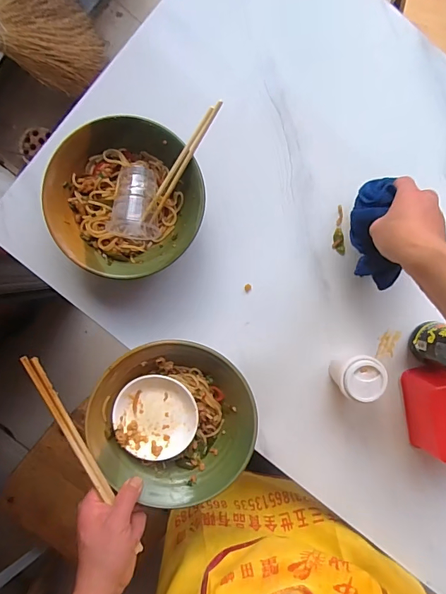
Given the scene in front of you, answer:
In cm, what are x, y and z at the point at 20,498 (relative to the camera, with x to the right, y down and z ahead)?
(-40.1, 40.0, 79.0)

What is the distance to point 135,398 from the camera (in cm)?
47.8

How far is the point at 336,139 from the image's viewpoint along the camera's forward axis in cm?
55.0

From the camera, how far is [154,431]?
1.576 feet

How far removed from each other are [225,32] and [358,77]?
194 mm

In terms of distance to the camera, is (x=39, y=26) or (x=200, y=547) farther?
(x=39, y=26)

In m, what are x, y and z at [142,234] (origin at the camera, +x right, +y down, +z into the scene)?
(-0.105, -0.081, 0.516)

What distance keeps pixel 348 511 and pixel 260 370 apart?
251mm

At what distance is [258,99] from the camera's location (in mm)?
550

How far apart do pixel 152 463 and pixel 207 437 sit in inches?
2.86

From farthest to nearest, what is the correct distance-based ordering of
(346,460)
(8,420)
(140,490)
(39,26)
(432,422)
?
(8,420), (39,26), (346,460), (432,422), (140,490)

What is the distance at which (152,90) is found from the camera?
564 mm

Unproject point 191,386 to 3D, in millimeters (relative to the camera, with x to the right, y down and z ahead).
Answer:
(-38, 108, 478)

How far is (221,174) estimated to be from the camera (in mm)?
546

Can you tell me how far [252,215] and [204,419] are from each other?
277mm

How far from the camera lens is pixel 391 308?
1.838 ft

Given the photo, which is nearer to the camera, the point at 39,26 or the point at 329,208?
the point at 329,208

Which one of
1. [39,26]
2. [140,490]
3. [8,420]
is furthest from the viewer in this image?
[8,420]

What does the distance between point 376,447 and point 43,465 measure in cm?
64.0

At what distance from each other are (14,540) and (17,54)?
113.2cm

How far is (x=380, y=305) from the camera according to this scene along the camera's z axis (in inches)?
22.07

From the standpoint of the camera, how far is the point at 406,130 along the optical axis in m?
0.55

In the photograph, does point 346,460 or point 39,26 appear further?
point 39,26
